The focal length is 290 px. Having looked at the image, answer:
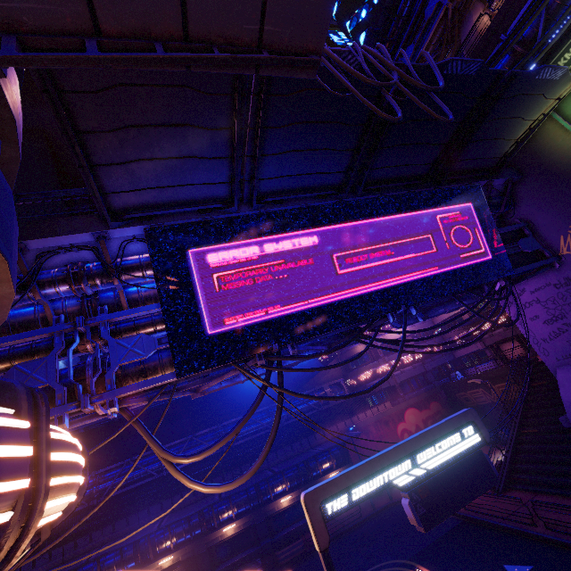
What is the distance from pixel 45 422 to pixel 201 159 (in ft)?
24.4

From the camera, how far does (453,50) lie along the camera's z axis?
3119 centimetres

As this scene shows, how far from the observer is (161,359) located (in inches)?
328

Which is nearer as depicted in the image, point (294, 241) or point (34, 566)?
point (294, 241)

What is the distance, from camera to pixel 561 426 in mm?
18266

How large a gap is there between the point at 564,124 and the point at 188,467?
3518cm

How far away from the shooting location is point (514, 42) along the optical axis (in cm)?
1234

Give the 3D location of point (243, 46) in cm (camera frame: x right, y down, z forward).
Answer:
(-50, -283, 338)

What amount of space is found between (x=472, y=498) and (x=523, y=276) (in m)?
13.4

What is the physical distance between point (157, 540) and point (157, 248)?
1047 inches

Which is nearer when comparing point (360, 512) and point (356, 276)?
point (356, 276)

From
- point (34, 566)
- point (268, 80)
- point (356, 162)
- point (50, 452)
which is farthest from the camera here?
point (34, 566)

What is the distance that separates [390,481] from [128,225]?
960 centimetres

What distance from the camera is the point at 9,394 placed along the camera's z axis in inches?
71.9

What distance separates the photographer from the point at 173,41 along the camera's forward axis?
123 inches

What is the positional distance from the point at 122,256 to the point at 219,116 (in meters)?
4.86

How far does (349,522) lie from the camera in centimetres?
2320

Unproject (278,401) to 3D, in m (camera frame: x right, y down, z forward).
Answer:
(-0.21, 3.59, 8.88)

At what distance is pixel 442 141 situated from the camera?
10.9m

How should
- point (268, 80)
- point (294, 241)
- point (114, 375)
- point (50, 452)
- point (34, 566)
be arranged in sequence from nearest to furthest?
point (50, 452)
point (268, 80)
point (114, 375)
point (294, 241)
point (34, 566)

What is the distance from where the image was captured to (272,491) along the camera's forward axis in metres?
25.8

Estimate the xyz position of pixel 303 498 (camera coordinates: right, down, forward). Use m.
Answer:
(0.39, 4.56, 6.12)

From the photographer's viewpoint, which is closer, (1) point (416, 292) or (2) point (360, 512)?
(1) point (416, 292)
